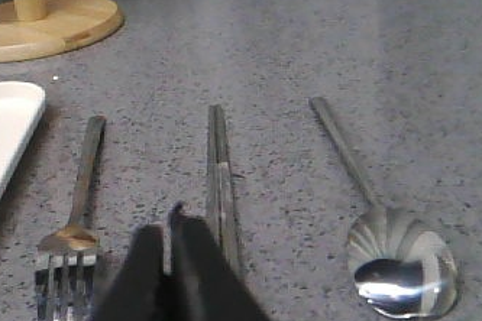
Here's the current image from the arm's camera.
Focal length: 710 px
The spoon @ (381, 229) is located 19.4 cm from the end effector's fingertips.
Lining my fingers up with the chopsticks @ (220, 169) takes a sideways move of 2.5 cm right.
In the left-right direction, the fork @ (74, 243) is displaced from the claw by 3.7 cm left.
Projected onto the approach axis, the distance from the fingertips to the chopsticks @ (220, 169) comes to 21.0 cm.
